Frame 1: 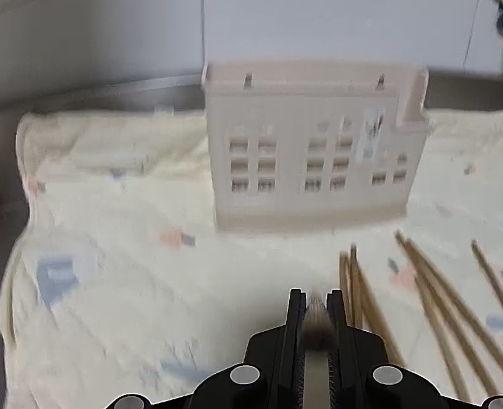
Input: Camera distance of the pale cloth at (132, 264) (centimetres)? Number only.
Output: 31.3
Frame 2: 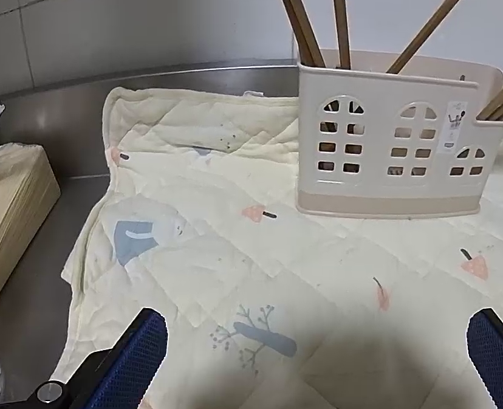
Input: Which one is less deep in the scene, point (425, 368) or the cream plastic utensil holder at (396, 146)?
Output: point (425, 368)
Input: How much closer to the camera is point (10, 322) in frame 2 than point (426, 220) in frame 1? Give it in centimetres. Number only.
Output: 7.8
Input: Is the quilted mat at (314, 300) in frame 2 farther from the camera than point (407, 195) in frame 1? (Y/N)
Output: N.
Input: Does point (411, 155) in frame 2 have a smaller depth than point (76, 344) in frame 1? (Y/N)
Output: N.
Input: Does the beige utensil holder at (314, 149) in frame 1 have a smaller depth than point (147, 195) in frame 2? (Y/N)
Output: Y.
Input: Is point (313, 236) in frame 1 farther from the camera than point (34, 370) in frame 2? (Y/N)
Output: Y.
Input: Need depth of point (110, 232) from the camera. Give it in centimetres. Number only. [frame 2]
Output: 32.4
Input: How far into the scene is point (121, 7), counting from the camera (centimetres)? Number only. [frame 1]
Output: 31.9
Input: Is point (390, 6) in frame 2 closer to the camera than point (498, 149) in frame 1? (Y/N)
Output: Y.
